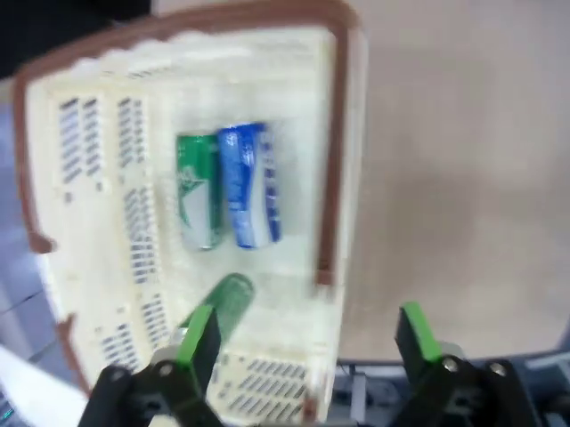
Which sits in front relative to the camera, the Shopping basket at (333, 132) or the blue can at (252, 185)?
The Shopping basket.
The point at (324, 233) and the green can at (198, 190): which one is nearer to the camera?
The point at (324, 233).
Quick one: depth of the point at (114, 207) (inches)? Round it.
12 inches.
